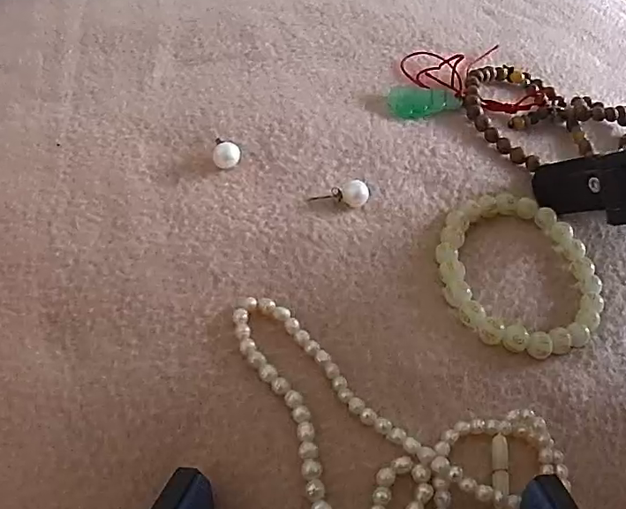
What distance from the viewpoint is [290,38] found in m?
0.240

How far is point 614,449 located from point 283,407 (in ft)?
0.300

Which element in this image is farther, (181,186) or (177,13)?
(177,13)

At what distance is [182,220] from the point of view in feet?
0.536

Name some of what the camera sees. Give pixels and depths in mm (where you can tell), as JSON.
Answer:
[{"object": "pale green bead bracelet", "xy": [524, 276]}, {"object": "pink blanket", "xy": [5, 276], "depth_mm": 146}, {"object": "white pearl necklace", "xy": [359, 452]}]

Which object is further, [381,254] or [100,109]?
[100,109]

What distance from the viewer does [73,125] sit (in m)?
0.191

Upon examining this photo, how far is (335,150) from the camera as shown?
189mm

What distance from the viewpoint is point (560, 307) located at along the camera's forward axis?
156mm

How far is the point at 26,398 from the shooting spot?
12.3cm

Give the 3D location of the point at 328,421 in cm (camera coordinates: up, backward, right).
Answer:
(-4.0, -12.7, 0.3)

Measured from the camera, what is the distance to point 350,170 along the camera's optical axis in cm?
18.3

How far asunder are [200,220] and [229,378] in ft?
0.176

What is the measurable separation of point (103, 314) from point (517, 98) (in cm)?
19.0

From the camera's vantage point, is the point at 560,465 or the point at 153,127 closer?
the point at 560,465

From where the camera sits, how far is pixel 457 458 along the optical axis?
12.3 cm

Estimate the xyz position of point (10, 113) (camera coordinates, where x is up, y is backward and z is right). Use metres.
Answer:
(0.063, -0.197, -0.126)

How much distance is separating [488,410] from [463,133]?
0.375ft
